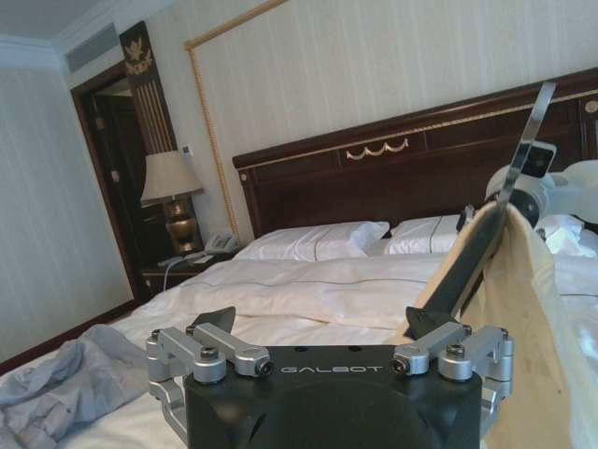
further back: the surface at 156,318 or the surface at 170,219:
surface at 170,219
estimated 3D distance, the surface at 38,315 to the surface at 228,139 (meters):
2.17
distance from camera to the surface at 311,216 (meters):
2.31
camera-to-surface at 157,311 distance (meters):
1.60
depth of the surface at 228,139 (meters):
2.53
